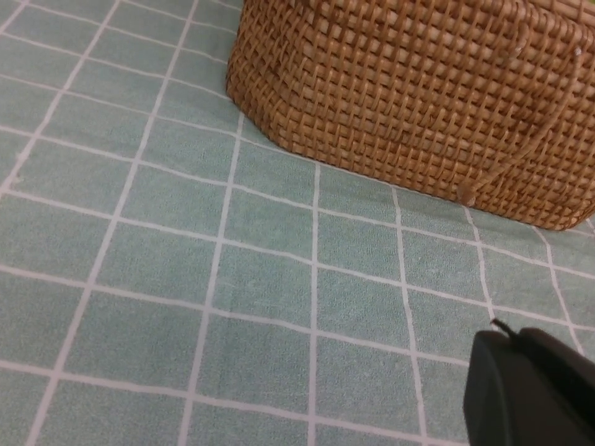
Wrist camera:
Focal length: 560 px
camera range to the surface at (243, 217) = 28.6 cm
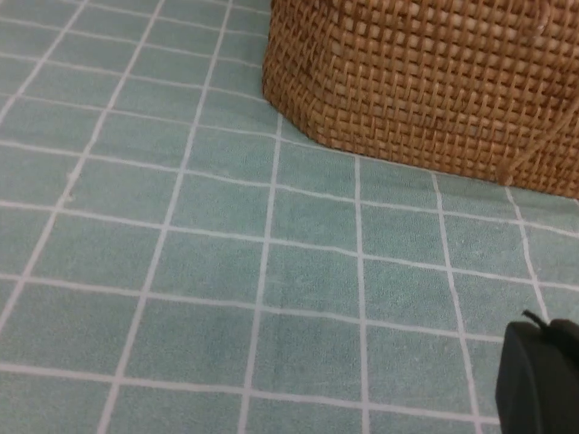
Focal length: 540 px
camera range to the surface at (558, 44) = 25.7 cm
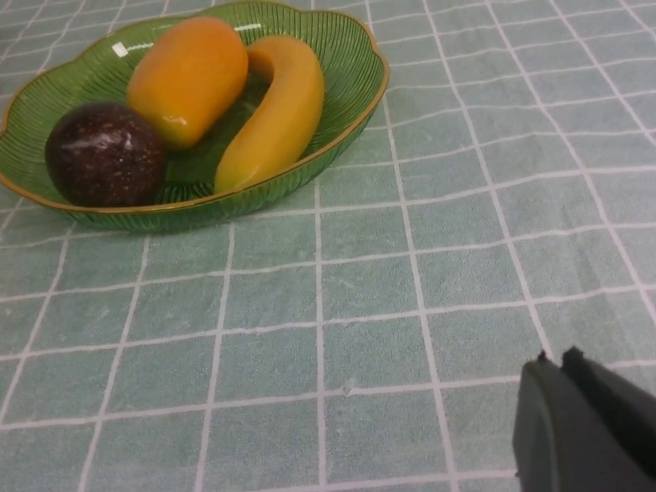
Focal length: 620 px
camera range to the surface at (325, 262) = 31.6 cm
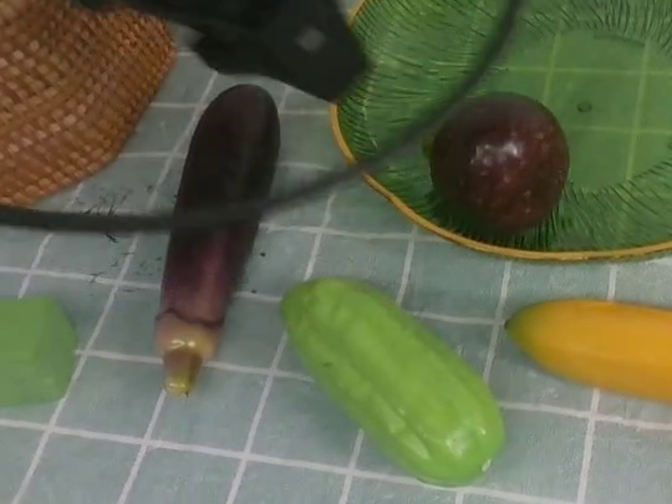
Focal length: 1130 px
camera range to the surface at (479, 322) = 50.8 cm
